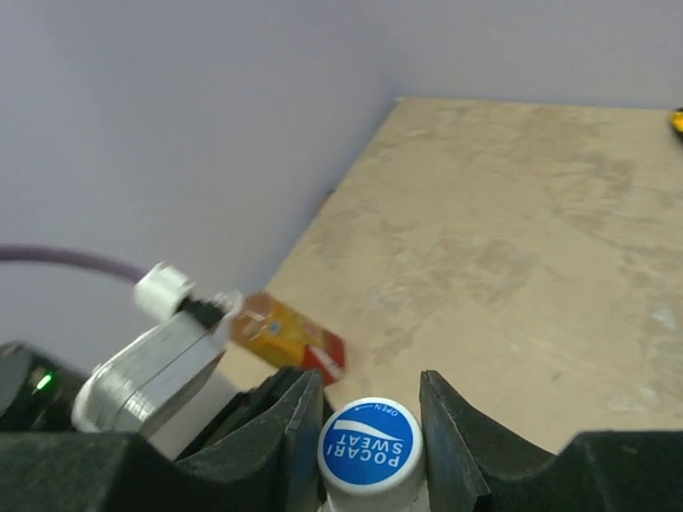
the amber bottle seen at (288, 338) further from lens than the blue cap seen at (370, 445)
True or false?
true
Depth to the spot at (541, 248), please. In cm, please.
52.7
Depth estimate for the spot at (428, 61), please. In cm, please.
74.3
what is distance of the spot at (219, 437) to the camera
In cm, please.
21.1
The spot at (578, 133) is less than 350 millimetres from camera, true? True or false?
false
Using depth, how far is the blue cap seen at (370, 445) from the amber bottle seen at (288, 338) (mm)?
438
